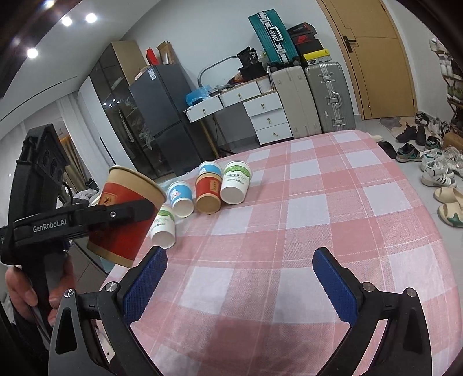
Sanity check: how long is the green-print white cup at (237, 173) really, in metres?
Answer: Somewhere around 0.103 m.
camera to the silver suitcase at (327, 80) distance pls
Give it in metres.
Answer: Maybe 1.152 m.
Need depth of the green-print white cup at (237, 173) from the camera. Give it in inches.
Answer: Its depth is about 15.3 in.
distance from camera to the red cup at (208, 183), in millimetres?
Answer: Maybe 402 mm.
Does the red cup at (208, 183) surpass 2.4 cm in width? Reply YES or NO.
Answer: YES.
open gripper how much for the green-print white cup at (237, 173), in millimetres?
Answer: Best guess: 58 mm.
